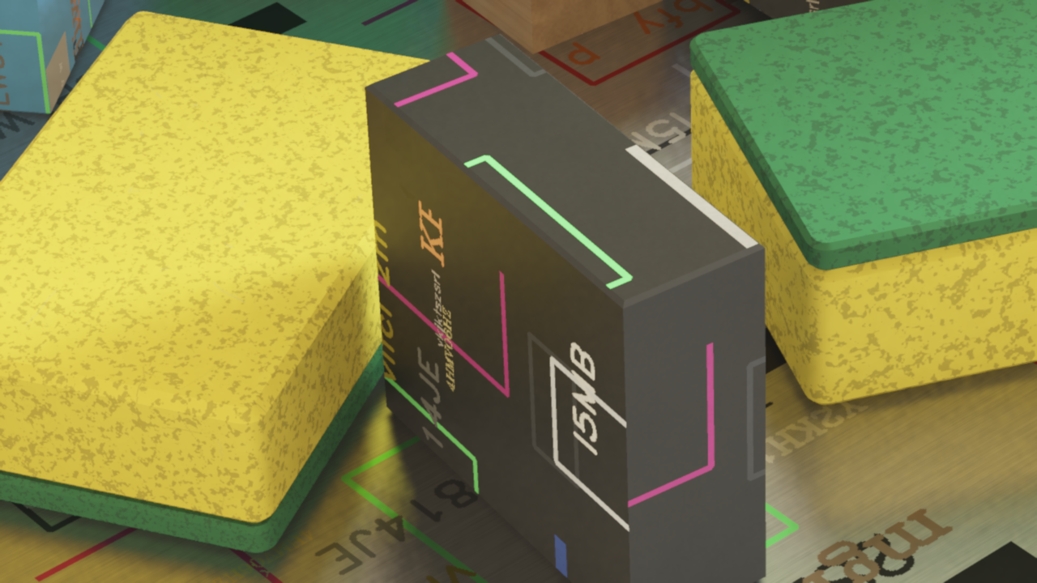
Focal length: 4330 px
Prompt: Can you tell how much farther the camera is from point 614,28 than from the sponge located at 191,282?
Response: 118 mm

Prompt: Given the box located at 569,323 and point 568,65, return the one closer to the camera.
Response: the box located at 569,323

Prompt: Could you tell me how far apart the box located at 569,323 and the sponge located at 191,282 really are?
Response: 88 mm

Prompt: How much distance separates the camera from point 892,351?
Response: 775 mm

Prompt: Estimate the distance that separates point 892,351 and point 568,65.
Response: 126 mm

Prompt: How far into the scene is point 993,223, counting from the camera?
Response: 765 mm

